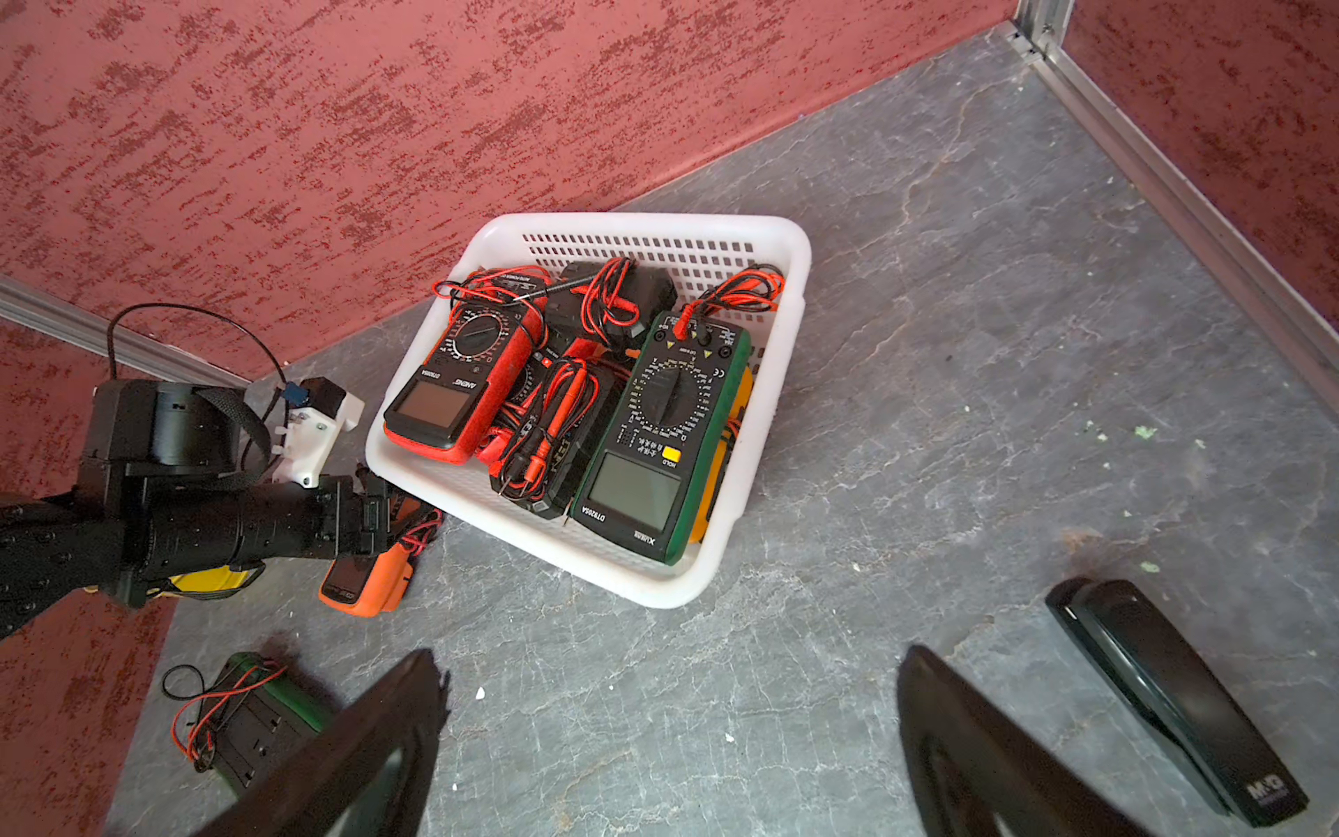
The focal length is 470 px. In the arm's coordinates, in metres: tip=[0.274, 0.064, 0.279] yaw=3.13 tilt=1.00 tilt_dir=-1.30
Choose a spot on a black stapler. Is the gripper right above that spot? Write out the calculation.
Black stapler: pixel (1174, 696)
Spot straight below the gripper: (822, 677)
Gap right in the image ≈ 0.164 m
Gap up in the image ≈ -0.005 m
Image right, in the arm's axes = (cos(yaw), sin(yaw)) = (cos(3.13), sin(3.13)) = (-1.000, 0.012)
Image up, in the arm's axes = (-sin(yaw), cos(yaw)) = (-0.012, -1.000)
Move = gap right × image right + gap up × image up = 0.164 × (-1.000, 0.012) + (-0.005) × (-0.012, -1.000) = (-0.164, 0.007) m
Target = tip + move = (0.274, 0.064) + (-0.164, 0.007) = (0.110, 0.071) m
Distance to move = √((-0.164)² + 0.007²) = 0.164 m
Lined up (within 0.02 m)? 0.164 ≥ 0.02, so no
